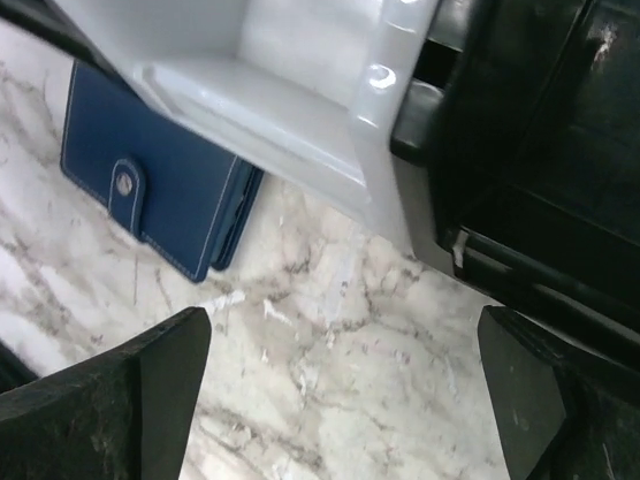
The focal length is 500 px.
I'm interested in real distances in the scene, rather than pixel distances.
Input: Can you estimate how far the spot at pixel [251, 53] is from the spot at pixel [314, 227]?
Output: 7.5 cm
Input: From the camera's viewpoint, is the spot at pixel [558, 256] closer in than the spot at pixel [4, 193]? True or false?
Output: true
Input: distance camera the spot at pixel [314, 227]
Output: 21.1 cm
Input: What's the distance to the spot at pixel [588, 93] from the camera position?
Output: 14.1 cm
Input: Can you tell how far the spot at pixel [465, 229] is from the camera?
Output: 11.9 cm
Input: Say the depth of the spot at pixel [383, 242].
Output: 19.3 cm
